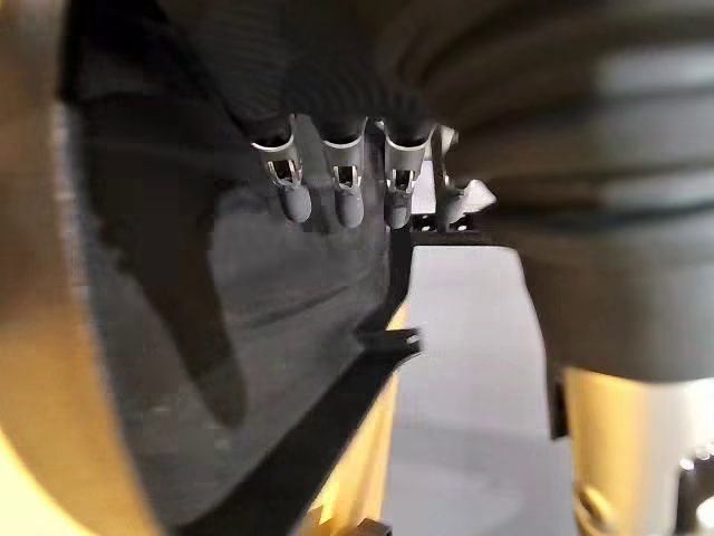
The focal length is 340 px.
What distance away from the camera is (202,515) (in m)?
0.11

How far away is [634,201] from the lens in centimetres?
4.4

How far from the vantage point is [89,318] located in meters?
0.08

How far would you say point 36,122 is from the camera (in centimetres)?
6.8

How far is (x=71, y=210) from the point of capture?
0.253ft

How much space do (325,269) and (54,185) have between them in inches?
5.38

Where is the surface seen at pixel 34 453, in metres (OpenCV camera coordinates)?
(-0.070, 0.036, 0.068)

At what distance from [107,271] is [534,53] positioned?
4.10 inches

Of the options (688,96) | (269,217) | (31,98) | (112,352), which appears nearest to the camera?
(688,96)

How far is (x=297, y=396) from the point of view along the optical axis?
164 mm

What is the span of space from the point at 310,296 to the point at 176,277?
86 millimetres

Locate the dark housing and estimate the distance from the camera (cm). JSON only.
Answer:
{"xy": [279, 336], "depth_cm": 16.1}

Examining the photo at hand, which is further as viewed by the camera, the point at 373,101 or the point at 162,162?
the point at 162,162

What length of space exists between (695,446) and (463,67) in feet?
0.20

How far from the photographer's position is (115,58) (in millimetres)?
84

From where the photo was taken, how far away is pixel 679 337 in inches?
1.75

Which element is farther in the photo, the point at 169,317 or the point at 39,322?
the point at 169,317

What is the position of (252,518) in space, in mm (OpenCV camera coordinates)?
(-39, 79, 112)
